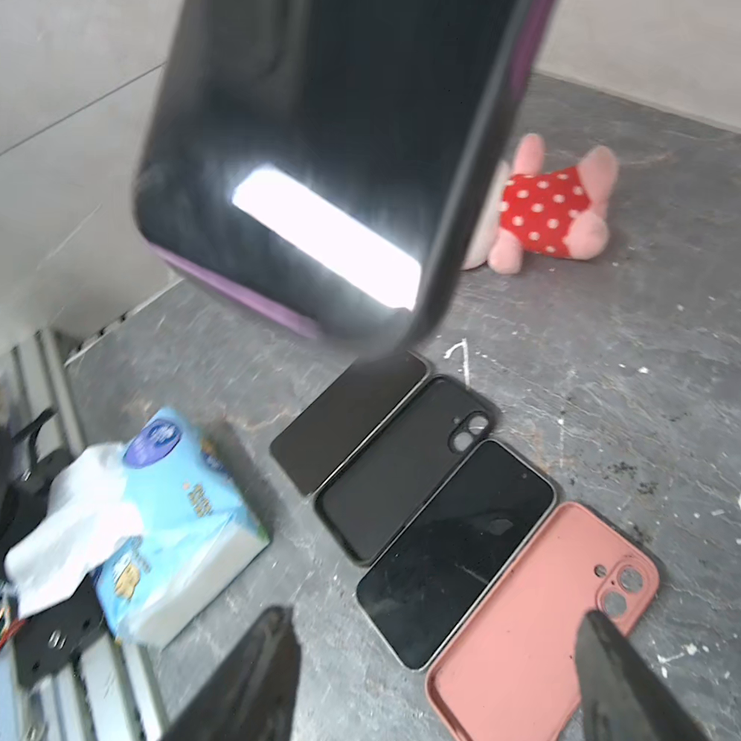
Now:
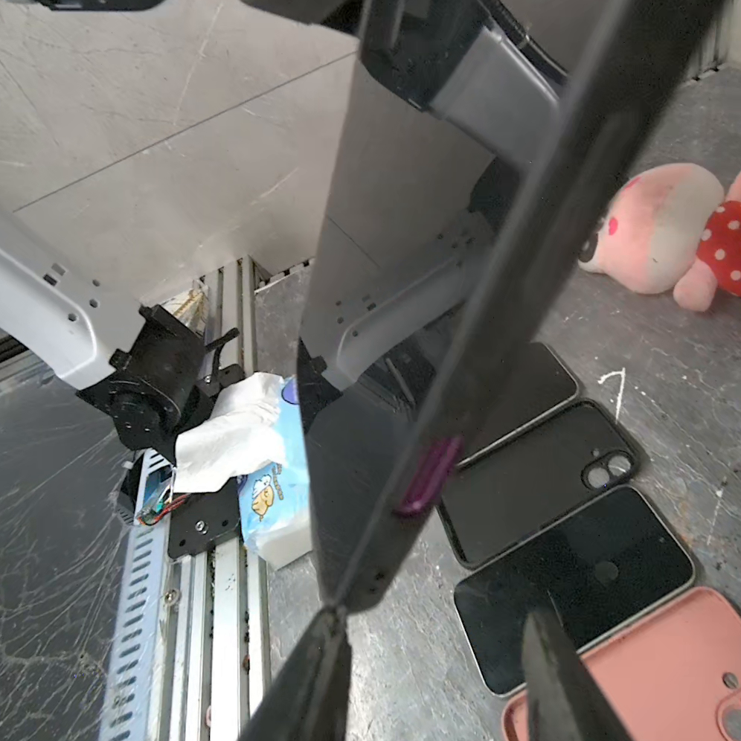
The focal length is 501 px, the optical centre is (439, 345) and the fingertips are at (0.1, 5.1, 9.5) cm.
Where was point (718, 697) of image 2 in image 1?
[594, 588]
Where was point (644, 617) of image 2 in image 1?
[524, 547]
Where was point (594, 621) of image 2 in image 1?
[485, 568]
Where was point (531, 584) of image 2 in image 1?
[425, 557]
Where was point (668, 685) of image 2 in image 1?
[555, 595]
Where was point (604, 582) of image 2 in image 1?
[486, 531]
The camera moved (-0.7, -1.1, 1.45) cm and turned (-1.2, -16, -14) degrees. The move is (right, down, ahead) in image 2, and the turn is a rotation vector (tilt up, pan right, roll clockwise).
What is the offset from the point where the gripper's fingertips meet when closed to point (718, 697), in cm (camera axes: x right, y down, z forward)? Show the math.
Match in image 1: (594, 588)
Lens distortion: small, but non-square pixels can throw off triangulation
Depth: about 27.2 cm
Right of the camera: about 15.3 cm
Down from the camera: about 17.9 cm
Offset = (right, down, depth) - fingertips = (15.3, 17.9, 27.2) - (0.1, 5.1, 9.5) = (15.2, 12.8, 17.7) cm
Between the fingers? no
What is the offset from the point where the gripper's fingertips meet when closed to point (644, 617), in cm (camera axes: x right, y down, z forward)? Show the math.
Match in image 1: (524, 547)
Lens distortion: small, but non-square pixels can throw off triangulation
Depth: about 30.4 cm
Right of the camera: about 12.5 cm
Down from the camera: about 15.4 cm
Offset = (right, down, depth) - fingertips = (12.5, 15.4, 30.4) - (0.1, 5.1, 9.5) = (12.4, 10.3, 20.9) cm
Between the fingers? no
